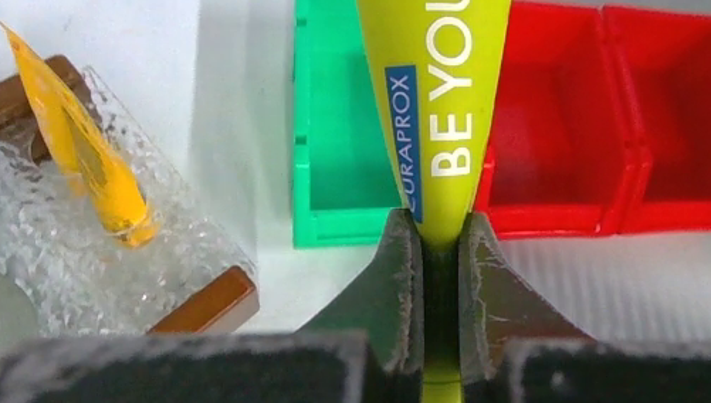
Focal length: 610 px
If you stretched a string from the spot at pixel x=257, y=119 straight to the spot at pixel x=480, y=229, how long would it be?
around 14.8 in
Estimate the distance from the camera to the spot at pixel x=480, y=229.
around 5.0 in
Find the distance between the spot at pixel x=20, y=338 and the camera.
around 15.2 in
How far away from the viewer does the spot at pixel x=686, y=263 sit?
around 19.0 in
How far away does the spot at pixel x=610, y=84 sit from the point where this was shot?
around 17.3 in
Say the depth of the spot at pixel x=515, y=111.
around 20.1 in
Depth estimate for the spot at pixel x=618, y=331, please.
around 18.0 in
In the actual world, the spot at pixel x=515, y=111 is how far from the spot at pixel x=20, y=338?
around 14.9 in
